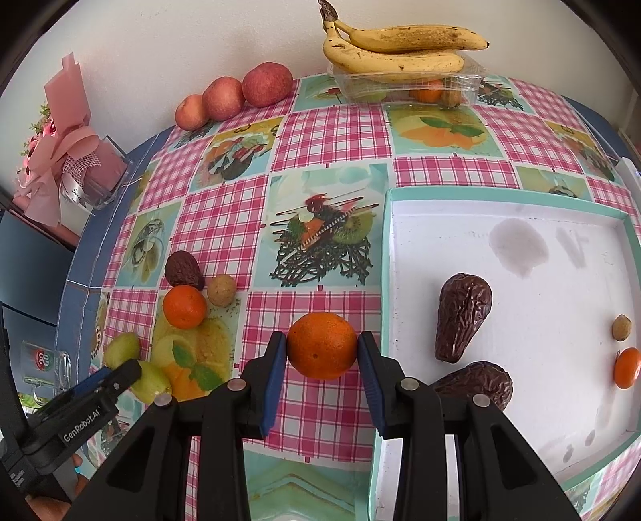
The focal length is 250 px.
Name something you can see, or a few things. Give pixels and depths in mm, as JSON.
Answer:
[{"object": "white tray", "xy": [521, 209], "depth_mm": 146}, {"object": "orange", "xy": [323, 346], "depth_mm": 110}]

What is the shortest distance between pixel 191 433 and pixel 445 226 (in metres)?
0.199

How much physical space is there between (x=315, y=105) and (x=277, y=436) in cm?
37.4

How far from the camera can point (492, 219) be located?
16.0 centimetres

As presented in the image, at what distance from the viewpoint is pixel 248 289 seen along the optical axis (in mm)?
200

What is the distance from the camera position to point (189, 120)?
0.322m

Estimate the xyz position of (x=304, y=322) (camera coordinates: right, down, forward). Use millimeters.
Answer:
(-7, 23, 117)

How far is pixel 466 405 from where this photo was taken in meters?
0.067

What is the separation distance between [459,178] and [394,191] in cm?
7.8

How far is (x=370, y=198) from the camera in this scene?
0.198 meters

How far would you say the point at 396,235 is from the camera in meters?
0.178

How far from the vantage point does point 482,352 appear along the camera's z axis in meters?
0.133

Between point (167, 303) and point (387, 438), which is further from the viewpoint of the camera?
point (167, 303)

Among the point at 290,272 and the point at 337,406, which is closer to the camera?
the point at 337,406

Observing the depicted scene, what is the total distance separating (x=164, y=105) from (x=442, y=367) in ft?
2.089

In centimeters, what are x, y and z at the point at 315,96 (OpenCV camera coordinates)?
(-0.6, -25.9, 28.9)

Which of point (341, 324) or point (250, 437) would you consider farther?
point (341, 324)

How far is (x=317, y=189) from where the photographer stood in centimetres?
21.5
